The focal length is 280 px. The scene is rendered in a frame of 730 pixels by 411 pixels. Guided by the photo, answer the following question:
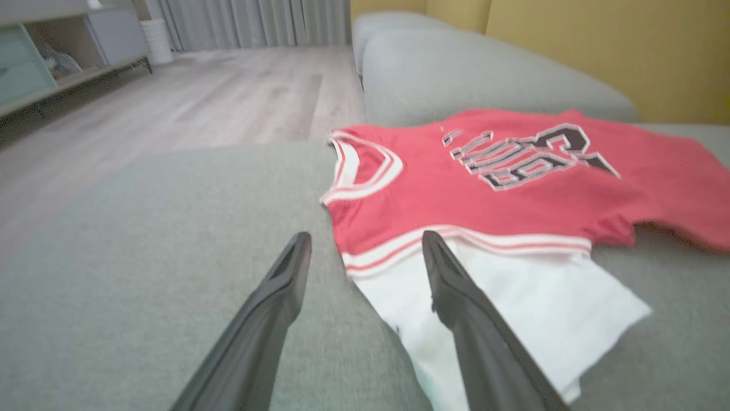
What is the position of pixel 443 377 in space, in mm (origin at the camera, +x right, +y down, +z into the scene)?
(35, 71, 122)

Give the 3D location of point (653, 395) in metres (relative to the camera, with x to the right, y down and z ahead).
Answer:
(0.134, 0.083, 0.120)

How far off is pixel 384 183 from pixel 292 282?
17.2 centimetres

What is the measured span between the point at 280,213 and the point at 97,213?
184mm

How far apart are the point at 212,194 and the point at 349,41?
3.471 meters

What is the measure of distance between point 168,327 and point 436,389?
146mm

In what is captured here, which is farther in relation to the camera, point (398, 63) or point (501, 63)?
point (398, 63)

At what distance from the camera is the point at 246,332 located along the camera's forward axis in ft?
0.212

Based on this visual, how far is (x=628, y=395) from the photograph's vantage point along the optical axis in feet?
0.395

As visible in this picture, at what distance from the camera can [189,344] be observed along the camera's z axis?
14.6 centimetres

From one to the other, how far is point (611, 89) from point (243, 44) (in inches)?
138.55

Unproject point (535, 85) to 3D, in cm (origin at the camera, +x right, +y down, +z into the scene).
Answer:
(36.6, -28.2, 58.6)

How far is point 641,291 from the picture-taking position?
158mm

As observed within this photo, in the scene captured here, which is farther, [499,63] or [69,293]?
[499,63]

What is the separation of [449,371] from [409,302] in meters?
0.039

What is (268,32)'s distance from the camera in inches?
118.60

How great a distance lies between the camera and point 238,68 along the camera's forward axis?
230.5 cm

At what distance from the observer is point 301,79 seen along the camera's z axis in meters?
1.969

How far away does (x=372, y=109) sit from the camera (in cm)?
82.5

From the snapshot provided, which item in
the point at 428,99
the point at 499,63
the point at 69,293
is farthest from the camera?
the point at 499,63

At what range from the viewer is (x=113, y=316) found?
0.526 ft

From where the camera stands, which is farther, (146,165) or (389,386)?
(146,165)

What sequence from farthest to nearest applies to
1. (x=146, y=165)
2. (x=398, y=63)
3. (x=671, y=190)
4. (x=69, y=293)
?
(x=398, y=63)
(x=146, y=165)
(x=671, y=190)
(x=69, y=293)
